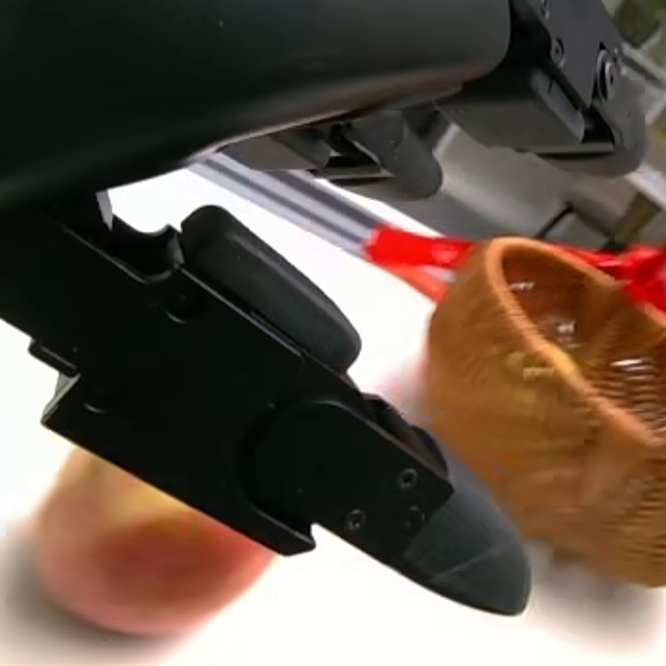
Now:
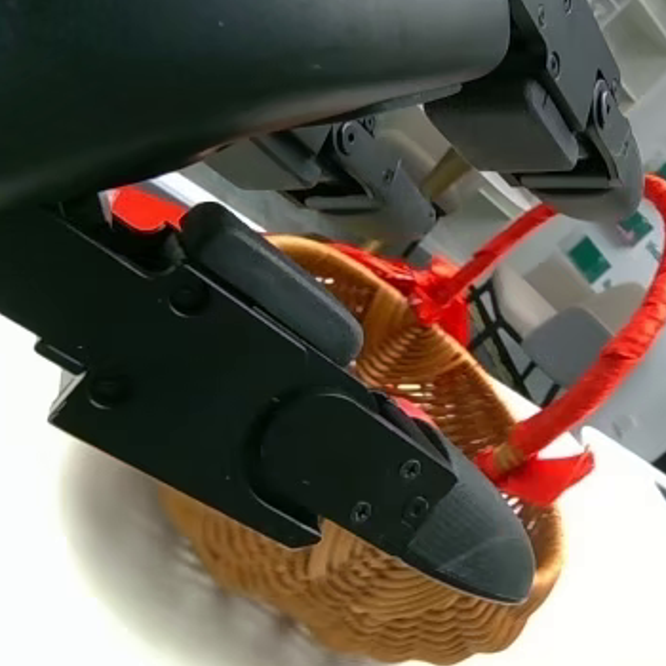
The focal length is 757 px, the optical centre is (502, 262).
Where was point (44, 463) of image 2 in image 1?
hidden
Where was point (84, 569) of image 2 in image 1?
hidden
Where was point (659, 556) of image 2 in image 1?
out of view
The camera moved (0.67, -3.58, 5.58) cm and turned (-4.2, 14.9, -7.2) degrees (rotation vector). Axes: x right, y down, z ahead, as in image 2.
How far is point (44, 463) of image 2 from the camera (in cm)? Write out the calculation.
Match in image 1: hidden, so can't triangulate
Depth ≈ 27.5 cm
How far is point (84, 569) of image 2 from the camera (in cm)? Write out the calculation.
Match in image 1: hidden, so can't triangulate
Depth ≈ 25.3 cm
